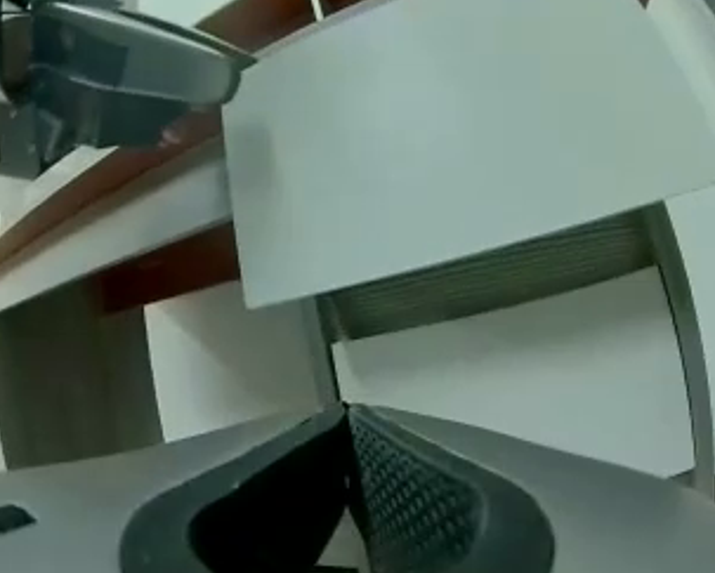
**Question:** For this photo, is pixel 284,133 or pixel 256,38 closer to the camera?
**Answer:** pixel 284,133

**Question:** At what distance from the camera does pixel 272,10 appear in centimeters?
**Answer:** 65.6 centimeters

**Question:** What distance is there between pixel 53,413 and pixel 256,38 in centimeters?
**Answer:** 90.7 centimeters

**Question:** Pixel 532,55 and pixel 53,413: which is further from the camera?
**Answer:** pixel 53,413

